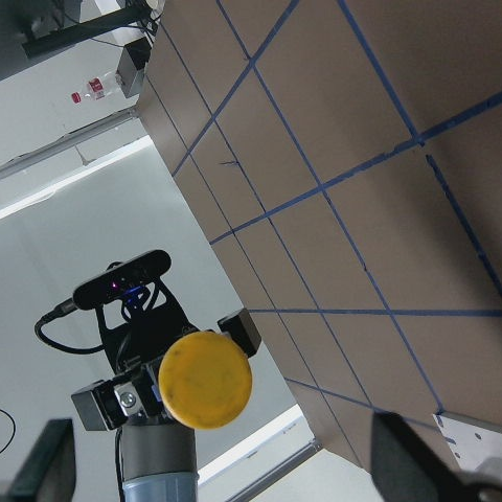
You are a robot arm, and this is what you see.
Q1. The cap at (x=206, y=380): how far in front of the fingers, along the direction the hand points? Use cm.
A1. Approximately 3.7 centimetres.

